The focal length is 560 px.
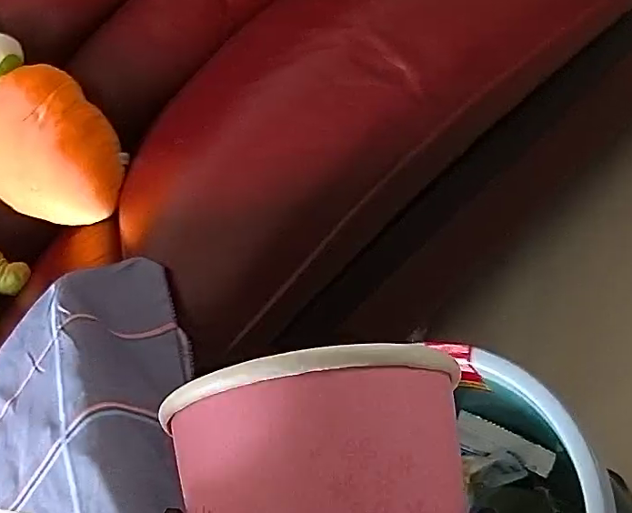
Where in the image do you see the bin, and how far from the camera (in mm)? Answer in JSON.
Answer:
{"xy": [594, 487], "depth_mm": 203}

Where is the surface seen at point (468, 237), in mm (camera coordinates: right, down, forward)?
(187, -27, 674)

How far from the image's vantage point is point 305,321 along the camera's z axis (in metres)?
0.627

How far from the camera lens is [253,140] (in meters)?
0.613

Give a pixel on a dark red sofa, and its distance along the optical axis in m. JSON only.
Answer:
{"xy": [339, 68], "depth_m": 0.590}

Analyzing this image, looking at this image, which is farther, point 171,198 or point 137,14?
point 137,14

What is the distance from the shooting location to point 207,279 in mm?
568

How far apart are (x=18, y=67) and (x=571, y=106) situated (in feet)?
2.863

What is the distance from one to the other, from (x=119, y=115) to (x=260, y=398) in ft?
3.176

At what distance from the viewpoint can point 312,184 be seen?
56.1 centimetres

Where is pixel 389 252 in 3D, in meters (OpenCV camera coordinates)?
(0.083, -0.006, 0.632)

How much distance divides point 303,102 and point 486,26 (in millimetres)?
214

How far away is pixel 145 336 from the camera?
522 mm

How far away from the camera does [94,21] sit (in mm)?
944

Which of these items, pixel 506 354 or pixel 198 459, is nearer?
pixel 198 459

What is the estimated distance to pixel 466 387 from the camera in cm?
30.5

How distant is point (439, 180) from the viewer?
24.17 inches

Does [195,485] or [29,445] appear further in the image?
[29,445]

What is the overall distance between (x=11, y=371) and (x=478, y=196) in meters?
0.574
